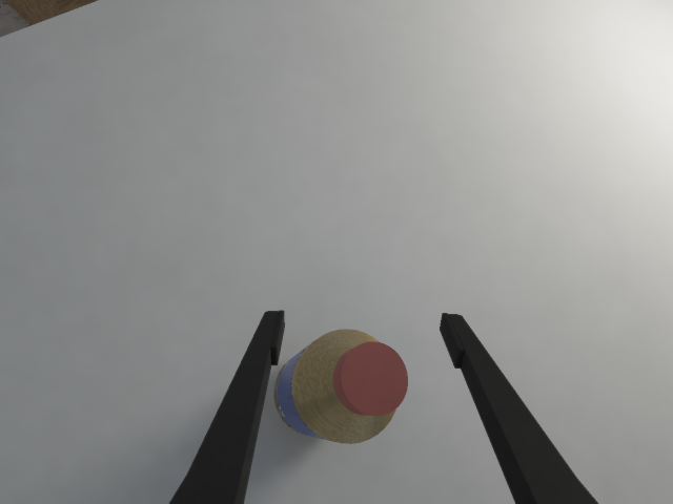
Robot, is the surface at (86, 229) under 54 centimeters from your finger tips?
yep

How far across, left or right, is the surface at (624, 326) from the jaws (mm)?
It comes to 265 millimeters to the right.

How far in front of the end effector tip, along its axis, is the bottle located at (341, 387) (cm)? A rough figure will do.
3 centimeters along the approach axis.

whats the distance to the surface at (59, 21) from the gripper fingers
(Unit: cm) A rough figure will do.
My estimate: 38 centimeters.

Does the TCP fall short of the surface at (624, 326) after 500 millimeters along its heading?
nope

